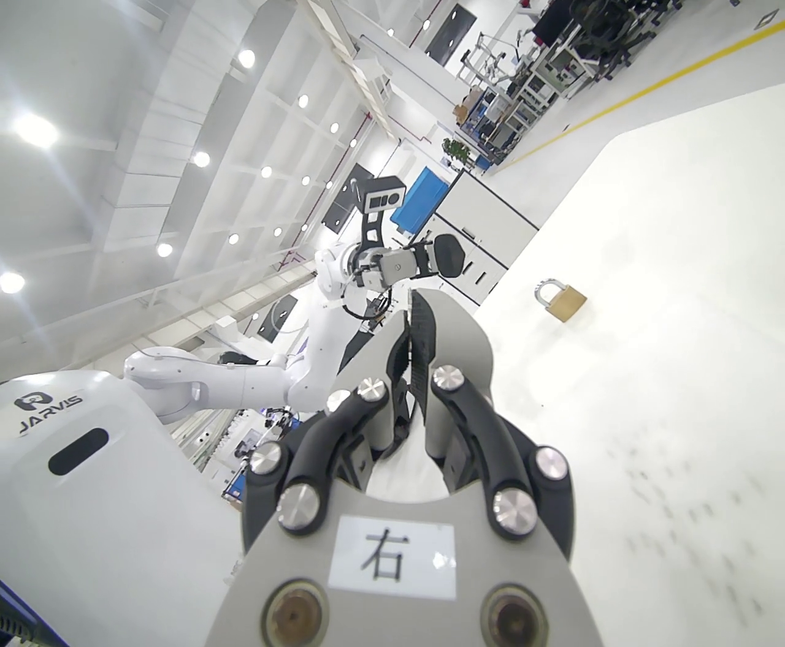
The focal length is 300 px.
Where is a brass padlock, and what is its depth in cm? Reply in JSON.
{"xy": [568, 302], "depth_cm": 38.2}
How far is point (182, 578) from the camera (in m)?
0.297
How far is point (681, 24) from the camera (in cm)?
234.9
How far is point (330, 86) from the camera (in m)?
4.782
